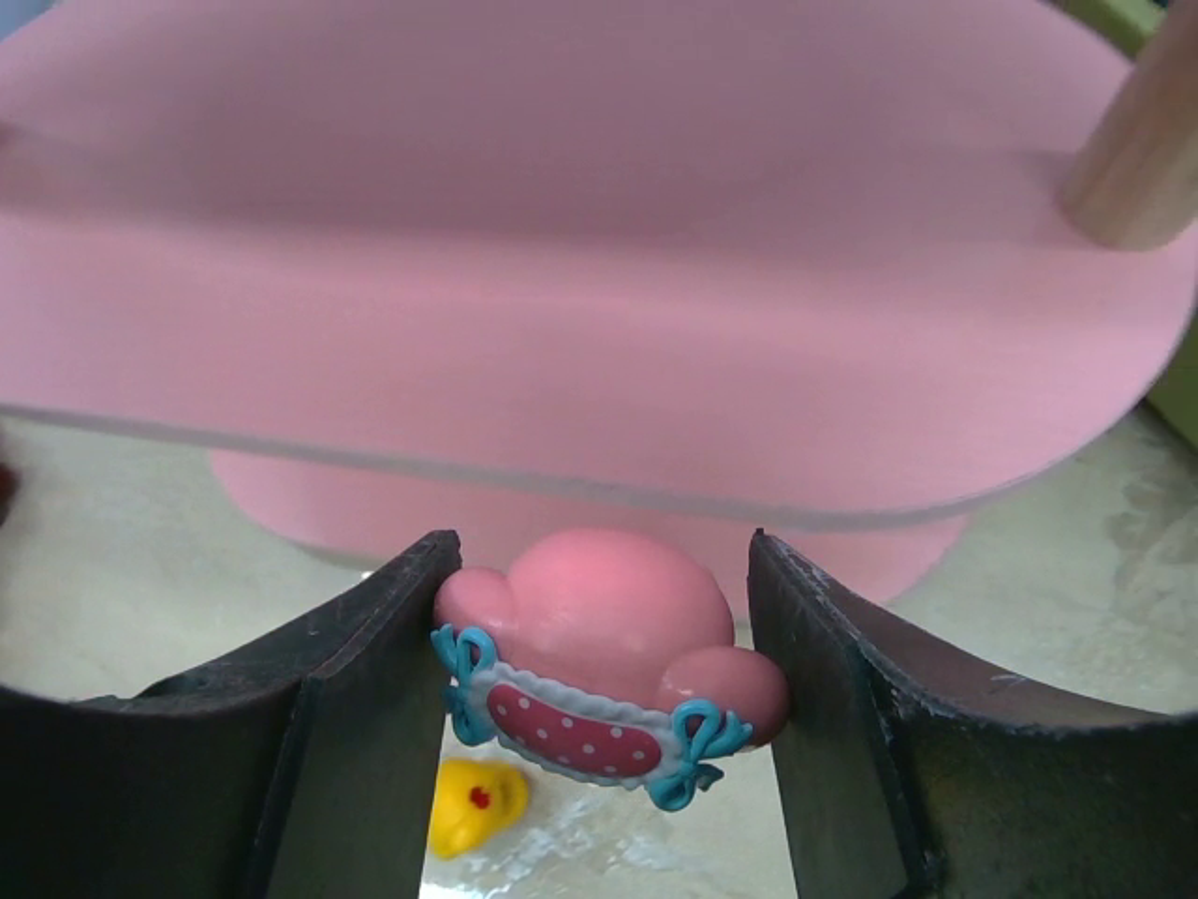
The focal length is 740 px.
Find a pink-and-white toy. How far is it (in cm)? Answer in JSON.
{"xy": [592, 660], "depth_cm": 10.1}
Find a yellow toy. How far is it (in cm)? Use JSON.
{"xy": [480, 800], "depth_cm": 28.3}
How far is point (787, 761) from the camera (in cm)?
11.5
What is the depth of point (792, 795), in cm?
11.1
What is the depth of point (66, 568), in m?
0.401
